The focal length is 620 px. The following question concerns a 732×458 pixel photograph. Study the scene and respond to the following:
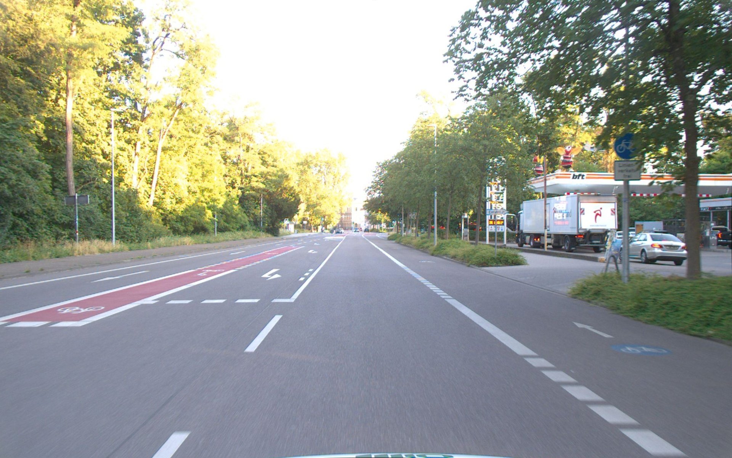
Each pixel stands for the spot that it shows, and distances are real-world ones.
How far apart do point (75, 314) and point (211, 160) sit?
52.8 metres

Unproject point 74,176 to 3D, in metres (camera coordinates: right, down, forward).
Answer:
(-18.02, -2.83, 37.34)

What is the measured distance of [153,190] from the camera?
52472 millimetres

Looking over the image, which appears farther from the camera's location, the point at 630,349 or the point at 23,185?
the point at 23,185

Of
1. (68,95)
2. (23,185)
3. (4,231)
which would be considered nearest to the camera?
(23,185)

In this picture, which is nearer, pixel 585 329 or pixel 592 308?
pixel 585 329

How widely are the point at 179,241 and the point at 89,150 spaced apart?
11.9m

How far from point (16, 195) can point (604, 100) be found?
26.6 meters

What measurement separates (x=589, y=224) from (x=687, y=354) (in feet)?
109

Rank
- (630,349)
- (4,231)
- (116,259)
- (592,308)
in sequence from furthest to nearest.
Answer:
(116,259) → (4,231) → (592,308) → (630,349)

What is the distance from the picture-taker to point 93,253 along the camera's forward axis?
3465 centimetres

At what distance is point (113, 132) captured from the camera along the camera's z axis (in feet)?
149

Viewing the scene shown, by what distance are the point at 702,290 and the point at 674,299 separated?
0.48 meters

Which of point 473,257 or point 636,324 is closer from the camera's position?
point 636,324

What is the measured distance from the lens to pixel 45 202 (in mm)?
32126

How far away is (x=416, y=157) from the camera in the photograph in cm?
4853

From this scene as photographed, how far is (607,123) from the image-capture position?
39.0ft

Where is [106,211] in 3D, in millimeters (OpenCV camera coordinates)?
(-17828, -875, 41395)

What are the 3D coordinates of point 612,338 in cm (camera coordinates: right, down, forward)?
(351, 157, 898)

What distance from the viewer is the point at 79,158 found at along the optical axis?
39.9 m

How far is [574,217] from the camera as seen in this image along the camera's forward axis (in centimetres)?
4118

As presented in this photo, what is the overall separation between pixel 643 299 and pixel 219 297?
342 inches

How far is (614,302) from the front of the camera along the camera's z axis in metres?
12.5
